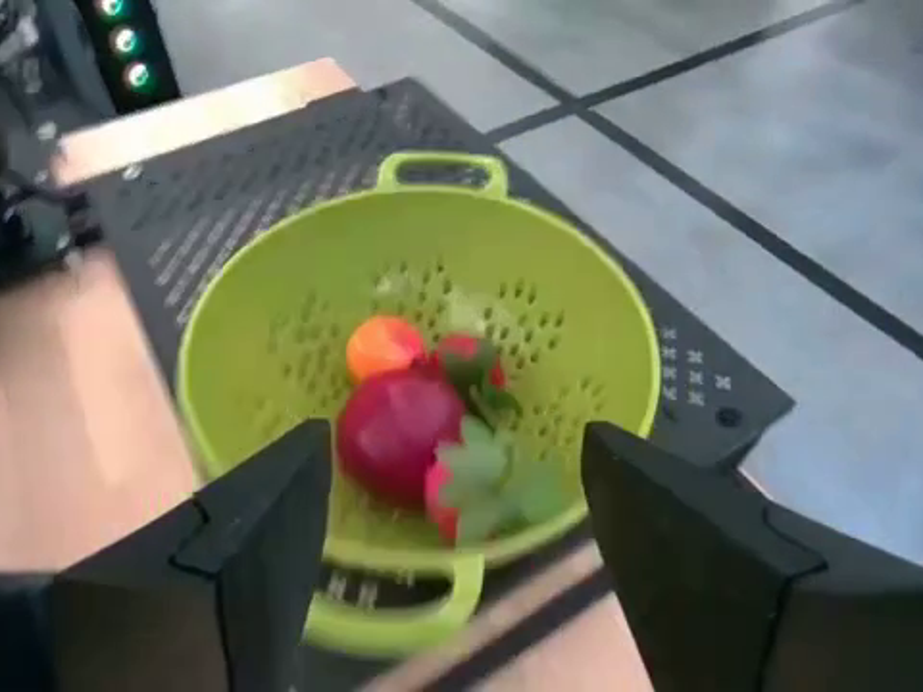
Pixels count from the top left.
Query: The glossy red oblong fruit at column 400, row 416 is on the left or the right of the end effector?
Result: left
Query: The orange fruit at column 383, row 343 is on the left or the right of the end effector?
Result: left
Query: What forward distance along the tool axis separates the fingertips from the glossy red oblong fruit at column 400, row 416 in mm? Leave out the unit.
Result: 90
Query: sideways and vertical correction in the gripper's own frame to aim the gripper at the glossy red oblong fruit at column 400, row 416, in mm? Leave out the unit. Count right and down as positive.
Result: [-12, 40]
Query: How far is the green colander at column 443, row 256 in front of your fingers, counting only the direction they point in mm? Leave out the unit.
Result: 163
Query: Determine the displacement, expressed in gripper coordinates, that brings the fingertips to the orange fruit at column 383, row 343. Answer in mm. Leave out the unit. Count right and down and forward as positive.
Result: [-19, 28, 128]
